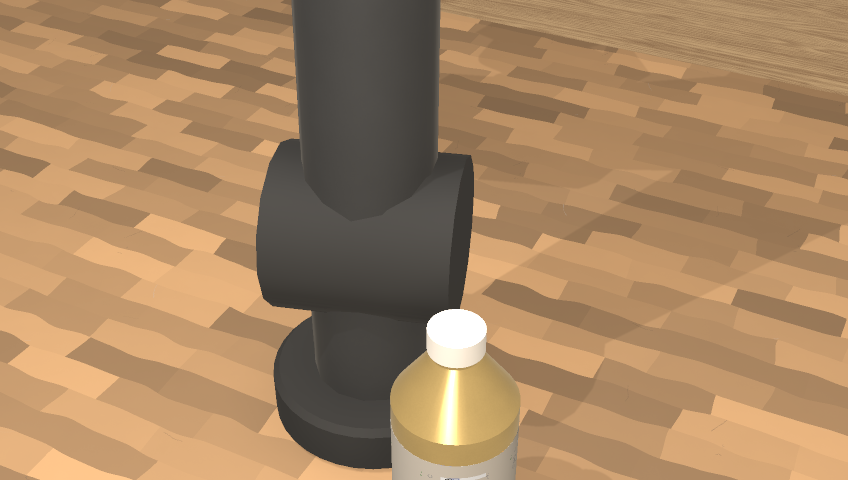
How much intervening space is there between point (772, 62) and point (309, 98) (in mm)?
2276

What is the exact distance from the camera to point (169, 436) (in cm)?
69.8

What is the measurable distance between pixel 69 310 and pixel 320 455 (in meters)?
0.244

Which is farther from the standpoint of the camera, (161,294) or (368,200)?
(161,294)

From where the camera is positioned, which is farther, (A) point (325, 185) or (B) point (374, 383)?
(B) point (374, 383)

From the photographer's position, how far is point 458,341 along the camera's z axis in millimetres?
538

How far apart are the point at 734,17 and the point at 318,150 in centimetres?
247.0

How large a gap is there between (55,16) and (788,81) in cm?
185.0

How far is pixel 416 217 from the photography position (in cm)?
59.2

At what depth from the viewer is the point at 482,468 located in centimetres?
56.0

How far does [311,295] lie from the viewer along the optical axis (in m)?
0.620

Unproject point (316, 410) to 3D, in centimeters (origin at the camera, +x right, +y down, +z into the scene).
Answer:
(-6.6, 10.4, 66.8)

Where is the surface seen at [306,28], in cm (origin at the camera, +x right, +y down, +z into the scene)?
(-5.9, -10.6, 55.1)

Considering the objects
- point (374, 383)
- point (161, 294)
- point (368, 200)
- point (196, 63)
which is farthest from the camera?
point (196, 63)

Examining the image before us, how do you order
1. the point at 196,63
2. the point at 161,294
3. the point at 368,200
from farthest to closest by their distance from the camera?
the point at 196,63
the point at 161,294
the point at 368,200

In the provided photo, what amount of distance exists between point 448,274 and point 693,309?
27.7 cm

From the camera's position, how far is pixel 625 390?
73.1cm

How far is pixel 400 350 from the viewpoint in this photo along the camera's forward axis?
2.152 ft

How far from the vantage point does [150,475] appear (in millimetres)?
672

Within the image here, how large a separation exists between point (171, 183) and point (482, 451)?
0.479 metres

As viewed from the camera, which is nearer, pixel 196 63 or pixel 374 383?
pixel 374 383

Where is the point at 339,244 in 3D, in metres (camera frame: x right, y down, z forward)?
(-0.046, 0.002, 0.598)

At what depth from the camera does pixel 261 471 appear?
0.674m
